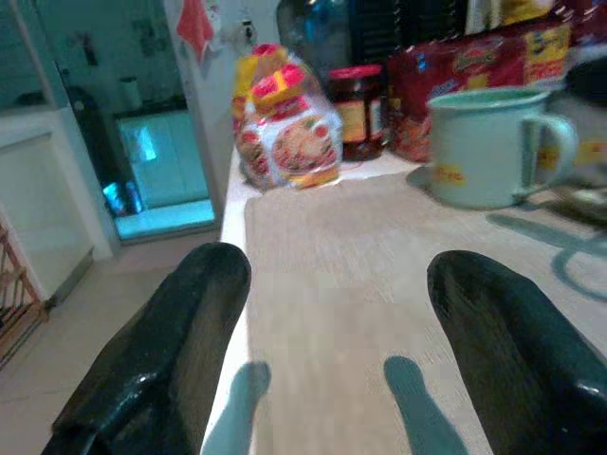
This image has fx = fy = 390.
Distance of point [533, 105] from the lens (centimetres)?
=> 26.1 centimetres, roughly.
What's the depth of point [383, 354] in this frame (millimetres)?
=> Somewhere near 172 millimetres.
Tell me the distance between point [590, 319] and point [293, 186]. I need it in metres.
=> About 0.274 metres.
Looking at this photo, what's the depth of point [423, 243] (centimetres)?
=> Roughly 26.0 centimetres from the viewpoint.
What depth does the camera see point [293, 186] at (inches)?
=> Estimated at 15.5 inches.
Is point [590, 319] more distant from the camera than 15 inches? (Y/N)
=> N
